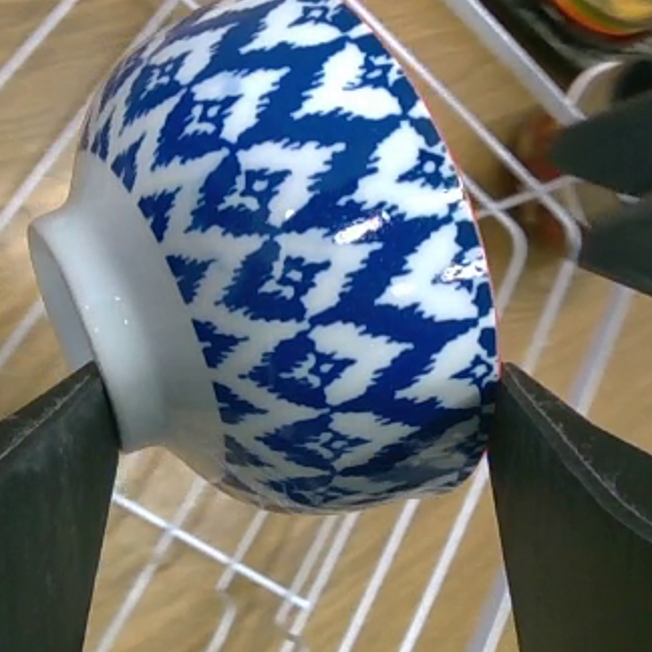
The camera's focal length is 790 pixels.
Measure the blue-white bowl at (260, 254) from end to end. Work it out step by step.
Actual size: about 9.3 cm
Edges: (145, 40), (386, 500)
Apparent size = sqrt((386 - 145)^2 + (500 - 40)^2) = 519 px
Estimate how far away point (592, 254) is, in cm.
18.9
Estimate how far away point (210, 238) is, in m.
0.120
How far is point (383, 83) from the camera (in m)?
0.123
